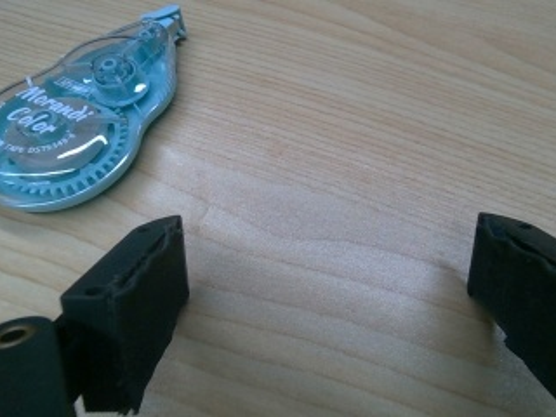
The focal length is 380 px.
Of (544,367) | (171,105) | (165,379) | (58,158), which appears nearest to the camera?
(544,367)

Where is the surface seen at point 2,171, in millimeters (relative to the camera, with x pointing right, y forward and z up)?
(-80, 113, 11)

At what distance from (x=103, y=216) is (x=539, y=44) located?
0.18 metres

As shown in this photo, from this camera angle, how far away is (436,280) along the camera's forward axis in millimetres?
104

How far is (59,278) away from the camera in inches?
4.31

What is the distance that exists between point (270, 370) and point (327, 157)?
68 mm

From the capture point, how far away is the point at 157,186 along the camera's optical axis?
0.404 feet

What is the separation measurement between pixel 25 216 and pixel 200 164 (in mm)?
56

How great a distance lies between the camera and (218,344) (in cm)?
9.9

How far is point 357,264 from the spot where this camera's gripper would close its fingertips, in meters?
0.01

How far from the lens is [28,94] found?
0.401 feet

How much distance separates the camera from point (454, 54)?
0.15 m

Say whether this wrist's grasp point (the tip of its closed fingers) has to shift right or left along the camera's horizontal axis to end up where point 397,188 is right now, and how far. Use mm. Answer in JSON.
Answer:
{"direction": "right", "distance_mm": 24}

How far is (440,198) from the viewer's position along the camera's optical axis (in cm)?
11.6

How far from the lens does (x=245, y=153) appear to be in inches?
5.04

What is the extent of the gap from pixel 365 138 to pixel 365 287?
0.05m

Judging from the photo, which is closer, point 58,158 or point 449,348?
point 449,348

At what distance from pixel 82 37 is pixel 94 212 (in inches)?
3.47

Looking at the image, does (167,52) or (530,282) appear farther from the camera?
(167,52)

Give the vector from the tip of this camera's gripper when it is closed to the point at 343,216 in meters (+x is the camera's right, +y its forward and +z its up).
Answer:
(0.006, 0.003, 0.004)

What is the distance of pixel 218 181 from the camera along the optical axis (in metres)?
0.12

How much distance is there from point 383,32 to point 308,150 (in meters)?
0.07

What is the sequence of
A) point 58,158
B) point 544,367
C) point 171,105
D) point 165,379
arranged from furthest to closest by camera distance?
point 171,105
point 58,158
point 165,379
point 544,367

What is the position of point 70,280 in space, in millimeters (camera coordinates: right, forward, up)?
(-59, 109, -20)

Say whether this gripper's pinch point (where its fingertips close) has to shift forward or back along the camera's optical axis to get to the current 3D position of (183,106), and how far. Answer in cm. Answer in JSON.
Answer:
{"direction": "forward", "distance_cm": 2.8}

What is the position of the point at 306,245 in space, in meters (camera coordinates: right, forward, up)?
(0.009, 0.111, -0.011)

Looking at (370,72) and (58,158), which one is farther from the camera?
(370,72)
